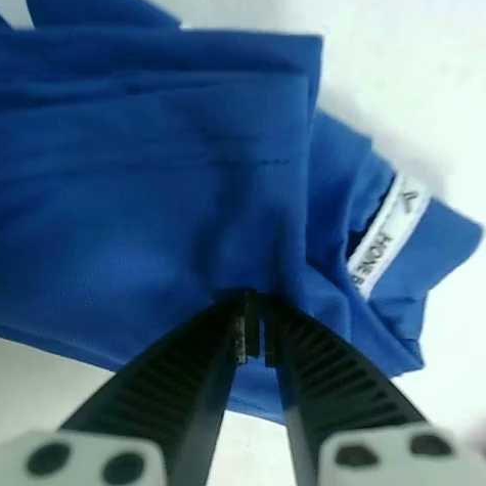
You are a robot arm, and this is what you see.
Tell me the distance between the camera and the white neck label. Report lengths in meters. About 0.13 m
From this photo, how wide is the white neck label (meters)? About 0.01 m
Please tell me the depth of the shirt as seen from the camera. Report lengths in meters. About 0.13 m
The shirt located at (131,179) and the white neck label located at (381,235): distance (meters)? About 0.07 m
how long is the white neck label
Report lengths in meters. About 0.03 m
